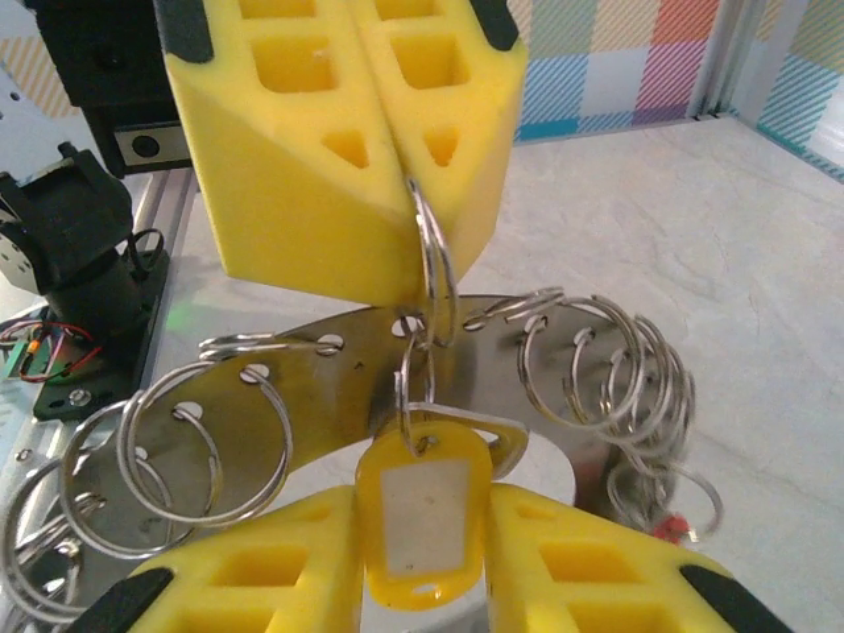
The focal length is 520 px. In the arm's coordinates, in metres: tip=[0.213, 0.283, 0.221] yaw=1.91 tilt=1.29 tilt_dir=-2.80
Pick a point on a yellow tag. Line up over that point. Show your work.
Yellow tag: pixel (420, 526)
Spot straight below the gripper: (424, 513)
Gap right in the image ≈ 0.000 m
Gap up in the image ≈ -0.004 m
Image right, in the arm's axes = (cos(yaw), sin(yaw)) = (cos(1.91), sin(1.91)) = (-0.333, 0.943)
Image up, in the arm's axes = (-sin(yaw), cos(yaw)) = (-0.943, -0.333)
Move = gap right × image right + gap up × image up = 0.000 × (-0.333, 0.943) + (-0.004) × (-0.943, -0.333) = (0.004, 0.001) m
New position = tip + move = (0.213, 0.283) + (0.004, 0.001) = (0.217, 0.284) m
Distance to move = √(0.004² + 0.001²) = 0.004 m
Lined up before the move (within 0.02 m)? 0.004 < 0.02, so yes
